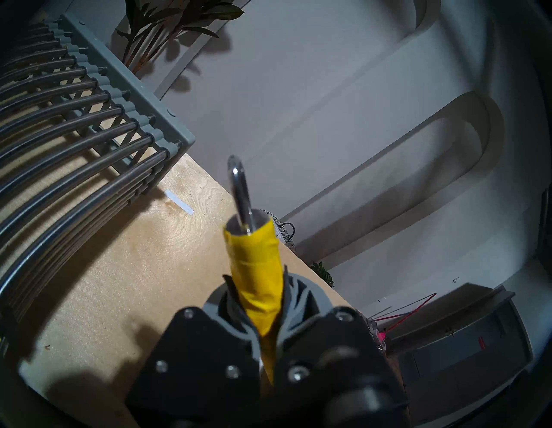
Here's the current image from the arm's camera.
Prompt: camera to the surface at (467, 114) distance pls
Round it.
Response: 1.4 m

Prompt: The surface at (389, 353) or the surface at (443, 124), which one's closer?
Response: the surface at (443, 124)

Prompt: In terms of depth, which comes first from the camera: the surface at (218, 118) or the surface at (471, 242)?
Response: the surface at (218, 118)

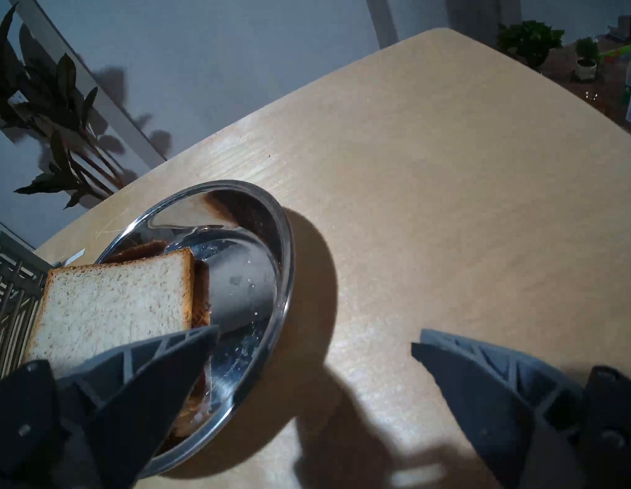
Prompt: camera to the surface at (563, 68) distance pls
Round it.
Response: 1.2 m

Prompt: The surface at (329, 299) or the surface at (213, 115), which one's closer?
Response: the surface at (329, 299)

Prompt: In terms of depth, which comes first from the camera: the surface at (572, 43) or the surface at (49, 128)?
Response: the surface at (49, 128)

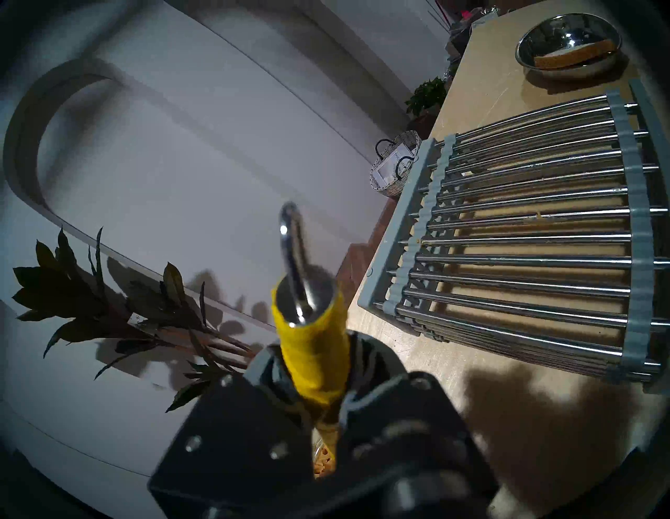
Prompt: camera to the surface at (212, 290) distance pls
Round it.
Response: 1.5 m

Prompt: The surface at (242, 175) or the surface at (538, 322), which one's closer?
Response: the surface at (538, 322)

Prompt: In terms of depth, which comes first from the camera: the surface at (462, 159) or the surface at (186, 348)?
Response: the surface at (462, 159)

